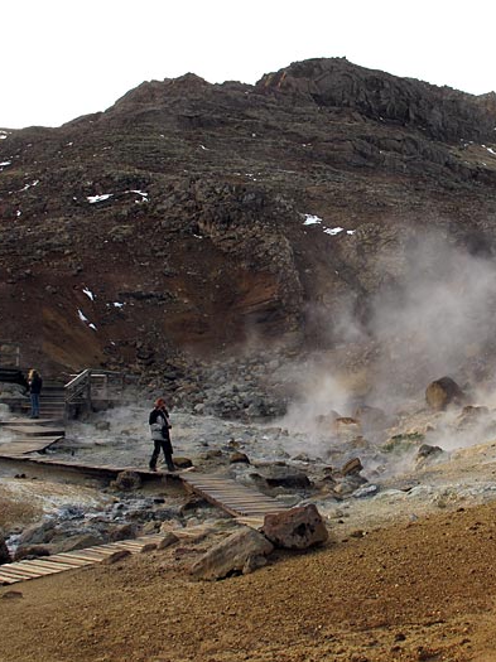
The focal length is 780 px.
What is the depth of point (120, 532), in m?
9.625
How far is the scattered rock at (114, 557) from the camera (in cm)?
798.4
